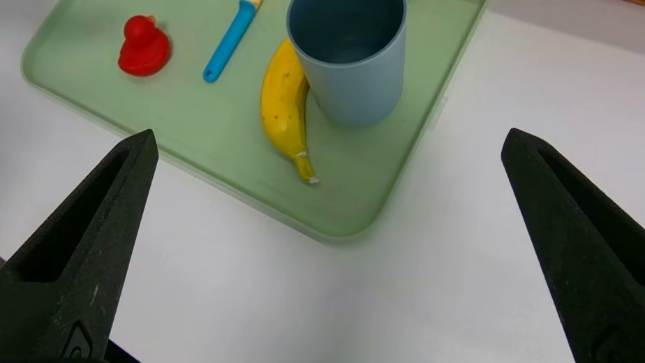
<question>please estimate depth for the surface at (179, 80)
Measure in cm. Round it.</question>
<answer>39 centimeters</answer>
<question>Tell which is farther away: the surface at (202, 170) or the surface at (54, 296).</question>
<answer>The surface at (202, 170)</answer>
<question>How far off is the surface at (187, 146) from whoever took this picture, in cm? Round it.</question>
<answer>37 centimeters</answer>
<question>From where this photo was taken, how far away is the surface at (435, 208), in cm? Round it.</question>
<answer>33 centimeters</answer>
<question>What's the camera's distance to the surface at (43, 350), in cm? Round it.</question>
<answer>6 centimeters</answer>
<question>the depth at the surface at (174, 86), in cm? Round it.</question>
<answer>39 centimeters</answer>
